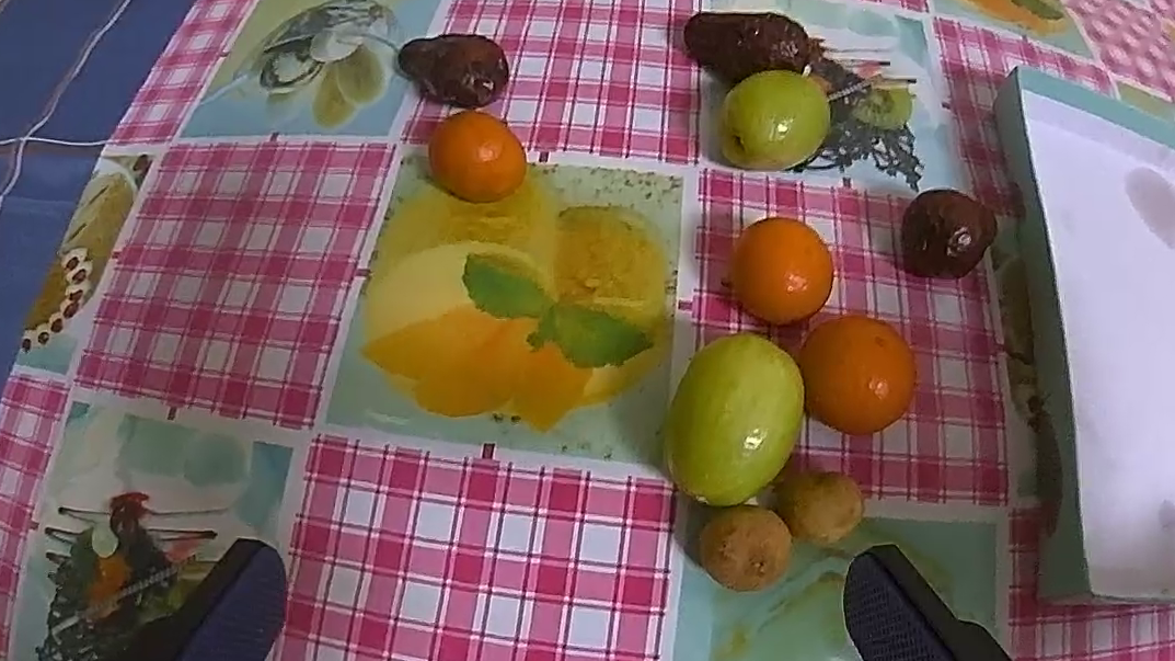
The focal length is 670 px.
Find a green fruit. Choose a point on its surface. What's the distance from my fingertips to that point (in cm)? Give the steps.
Where the fingertips would meet: pixel (559, 523), depth ≈ 13.1 cm
Green fruit: pixel (734, 419), depth ≈ 17.8 cm
Ahead = object depth − fingertip depth = 17.8 − 13.1 = 4.7 cm
Right of the fingertips ≈ 4.7 cm
Down from the fingertips ≈ -1.5 cm
Distance = √(ahead² + right² + down²) = √(4.7² + 4.7² + (-1.5)²) = 6.8 cm
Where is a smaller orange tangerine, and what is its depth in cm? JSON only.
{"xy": [782, 265], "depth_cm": 20.5}
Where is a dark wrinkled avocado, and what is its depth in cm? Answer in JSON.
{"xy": [946, 231], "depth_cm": 21.1}
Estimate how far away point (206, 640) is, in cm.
7.5
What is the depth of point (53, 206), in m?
0.268
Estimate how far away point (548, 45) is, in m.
0.284
